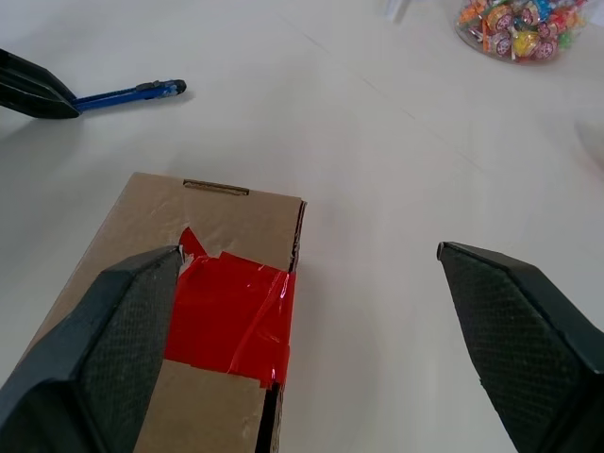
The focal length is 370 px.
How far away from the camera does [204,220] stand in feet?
0.546

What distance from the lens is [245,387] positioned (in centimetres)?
12.2

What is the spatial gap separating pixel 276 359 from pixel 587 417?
9.0cm

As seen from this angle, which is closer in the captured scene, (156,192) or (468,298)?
(468,298)

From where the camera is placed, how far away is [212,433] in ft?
0.370

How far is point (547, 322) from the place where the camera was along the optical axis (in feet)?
0.202

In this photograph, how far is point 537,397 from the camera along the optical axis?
63mm

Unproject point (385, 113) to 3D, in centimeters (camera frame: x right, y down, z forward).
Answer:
(8.9, -10.8, 36.2)

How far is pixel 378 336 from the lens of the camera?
0.688 feet

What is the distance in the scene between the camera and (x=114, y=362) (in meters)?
0.062

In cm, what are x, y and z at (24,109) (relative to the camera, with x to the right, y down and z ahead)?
(-20.0, -8.5, 27.6)

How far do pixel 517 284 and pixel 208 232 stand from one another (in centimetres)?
12.2

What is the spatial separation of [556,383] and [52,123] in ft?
1.211

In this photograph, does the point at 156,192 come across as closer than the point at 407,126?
Yes

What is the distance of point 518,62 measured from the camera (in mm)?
444

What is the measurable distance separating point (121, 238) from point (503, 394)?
14.3 cm

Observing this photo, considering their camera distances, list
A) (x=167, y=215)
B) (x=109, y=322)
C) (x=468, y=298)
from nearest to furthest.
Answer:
1. (x=109, y=322)
2. (x=468, y=298)
3. (x=167, y=215)

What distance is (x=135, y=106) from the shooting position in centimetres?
33.5

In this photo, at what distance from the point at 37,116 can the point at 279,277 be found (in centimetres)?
25.8

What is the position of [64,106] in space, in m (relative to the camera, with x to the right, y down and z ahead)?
(-0.178, -0.092, 0.289)

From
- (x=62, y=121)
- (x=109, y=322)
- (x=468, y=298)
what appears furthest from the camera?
(x=62, y=121)

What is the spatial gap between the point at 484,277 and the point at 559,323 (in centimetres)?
1.9

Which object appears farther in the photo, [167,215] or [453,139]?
[453,139]
